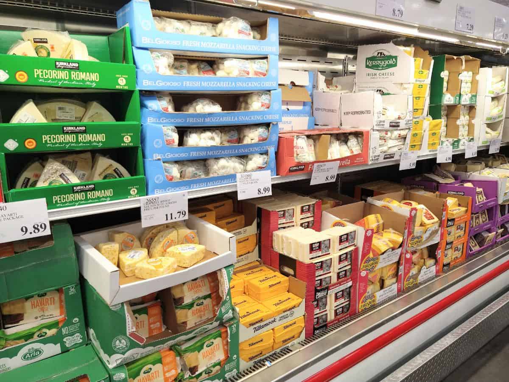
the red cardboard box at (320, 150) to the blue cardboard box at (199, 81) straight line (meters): 0.55
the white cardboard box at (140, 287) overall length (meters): 0.42
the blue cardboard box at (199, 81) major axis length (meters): 0.40
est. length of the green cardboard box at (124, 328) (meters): 0.39
